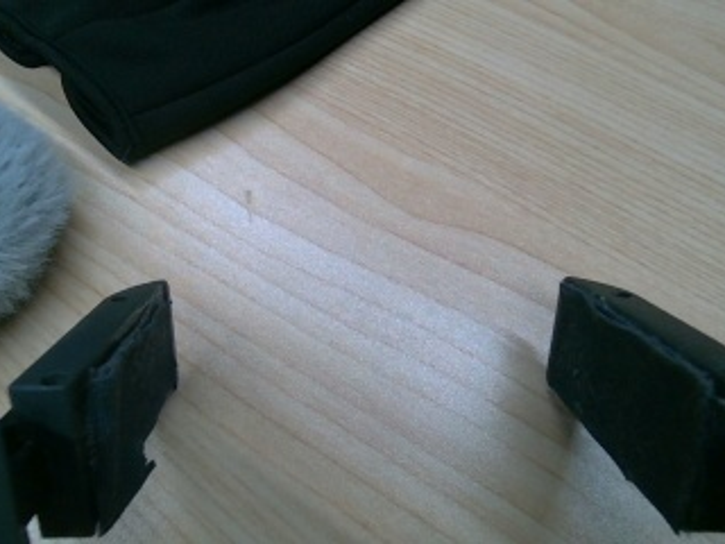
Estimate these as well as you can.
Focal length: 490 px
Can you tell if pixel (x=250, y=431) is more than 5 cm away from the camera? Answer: yes
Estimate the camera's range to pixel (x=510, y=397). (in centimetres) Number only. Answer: 10.5
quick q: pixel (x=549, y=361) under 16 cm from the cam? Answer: yes
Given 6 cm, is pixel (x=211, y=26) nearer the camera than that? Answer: no
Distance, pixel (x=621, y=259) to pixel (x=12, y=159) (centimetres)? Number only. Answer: 14.1
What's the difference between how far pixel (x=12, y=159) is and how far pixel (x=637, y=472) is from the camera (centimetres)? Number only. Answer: 2.3
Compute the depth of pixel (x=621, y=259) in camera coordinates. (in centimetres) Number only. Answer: 12.5
